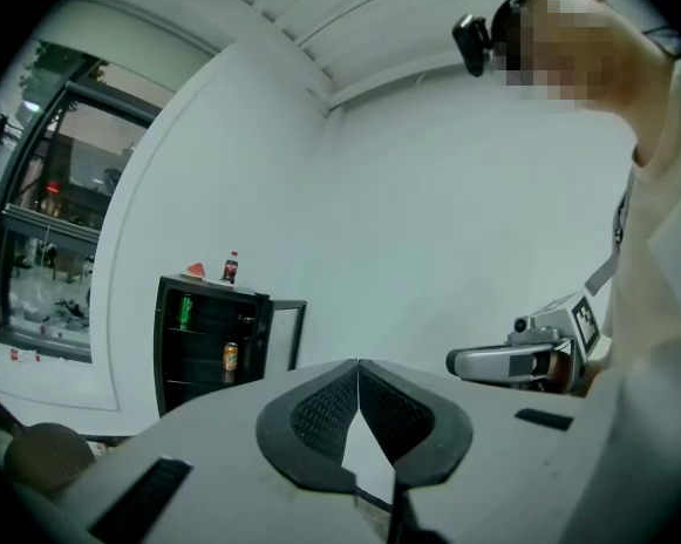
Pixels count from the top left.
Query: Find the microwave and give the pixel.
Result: This photo doesn't show any microwave.
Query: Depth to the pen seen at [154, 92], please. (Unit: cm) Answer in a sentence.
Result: I don't see any pen in this image.
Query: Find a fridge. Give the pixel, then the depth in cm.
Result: [204, 341], 68.8 cm
